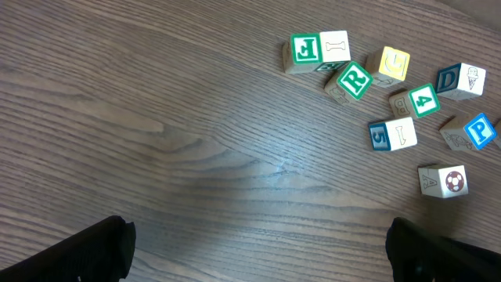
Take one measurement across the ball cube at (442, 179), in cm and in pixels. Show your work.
Real size: about 3.3 cm
Edge pixels: (440, 165), (446, 197)
Size in the image = sqrt((446 - 440)^2 + (197 - 165)^2) = 33 px
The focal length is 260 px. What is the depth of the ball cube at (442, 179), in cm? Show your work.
Distance = focal length * real size / size in the image = 260 * 3.3 / 33 = 26.0 cm
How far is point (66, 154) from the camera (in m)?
0.242
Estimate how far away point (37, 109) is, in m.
0.240
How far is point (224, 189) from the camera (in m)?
0.258
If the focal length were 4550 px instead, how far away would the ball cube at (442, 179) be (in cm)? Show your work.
Distance = focal length * real size / size in the image = 4550 * 3.3 / 33 = 455.0 cm
